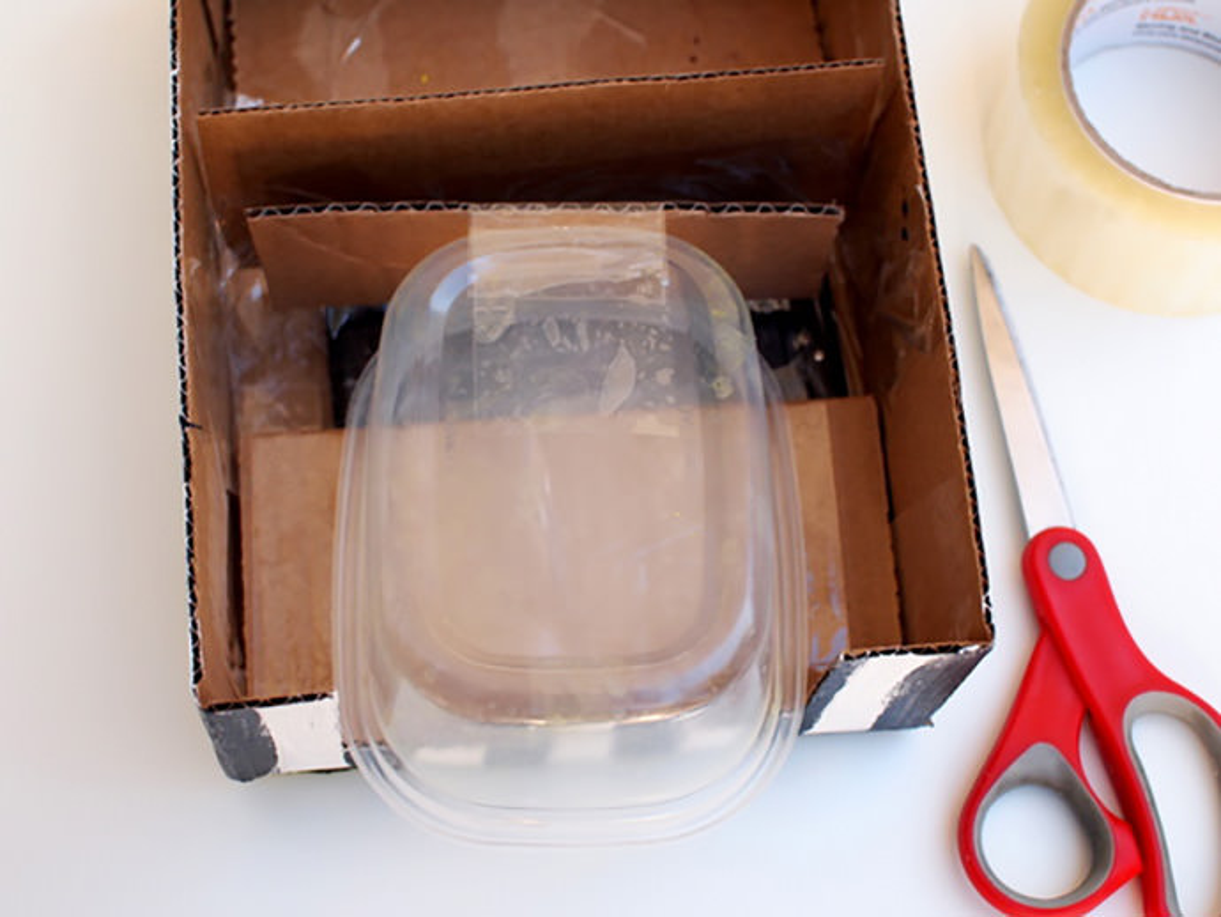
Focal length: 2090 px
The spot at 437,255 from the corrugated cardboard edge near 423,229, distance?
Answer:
0.9 cm
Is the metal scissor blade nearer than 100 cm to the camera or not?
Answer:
yes
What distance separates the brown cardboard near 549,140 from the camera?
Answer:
60.2 cm
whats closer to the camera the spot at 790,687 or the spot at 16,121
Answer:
the spot at 790,687
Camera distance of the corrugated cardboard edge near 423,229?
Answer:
59.1 cm
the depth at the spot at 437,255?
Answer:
59.3 cm
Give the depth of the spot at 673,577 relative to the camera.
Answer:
55.9 cm
